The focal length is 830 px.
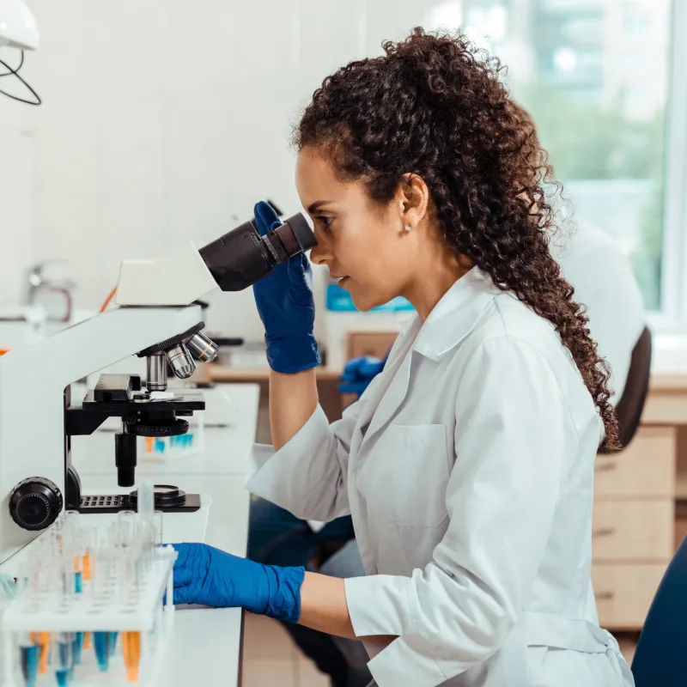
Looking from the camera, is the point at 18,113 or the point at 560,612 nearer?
the point at 560,612

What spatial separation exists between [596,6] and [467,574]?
308 centimetres

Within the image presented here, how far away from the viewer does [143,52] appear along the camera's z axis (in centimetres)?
316

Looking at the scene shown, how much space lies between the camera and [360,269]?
112 centimetres

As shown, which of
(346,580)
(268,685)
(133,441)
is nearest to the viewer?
(346,580)

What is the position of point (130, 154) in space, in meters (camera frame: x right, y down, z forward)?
(-0.82, -0.73, 3.19)

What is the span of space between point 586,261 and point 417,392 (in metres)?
1.08

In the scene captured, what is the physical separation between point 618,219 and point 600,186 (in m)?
0.16

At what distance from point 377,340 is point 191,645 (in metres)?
1.98

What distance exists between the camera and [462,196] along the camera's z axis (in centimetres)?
108

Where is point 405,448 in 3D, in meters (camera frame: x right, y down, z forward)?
(0.08, 0.13, 1.05)

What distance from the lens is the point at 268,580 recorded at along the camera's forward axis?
37.4 inches

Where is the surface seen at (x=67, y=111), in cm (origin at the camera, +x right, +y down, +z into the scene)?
(-104, -88, 314)

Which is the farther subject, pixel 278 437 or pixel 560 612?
pixel 278 437

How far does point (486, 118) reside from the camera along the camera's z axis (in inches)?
42.3

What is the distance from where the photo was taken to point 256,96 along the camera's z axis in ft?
10.5

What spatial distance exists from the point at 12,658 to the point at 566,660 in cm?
63

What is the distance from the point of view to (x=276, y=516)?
2051 mm

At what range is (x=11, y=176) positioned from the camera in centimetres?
288

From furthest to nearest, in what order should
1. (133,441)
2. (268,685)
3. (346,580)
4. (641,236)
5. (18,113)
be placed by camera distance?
(641,236) > (18,113) > (268,685) > (133,441) > (346,580)

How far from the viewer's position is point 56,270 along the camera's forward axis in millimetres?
3143

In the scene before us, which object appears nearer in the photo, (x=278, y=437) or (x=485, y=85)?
(x=485, y=85)

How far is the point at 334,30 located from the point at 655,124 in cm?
139
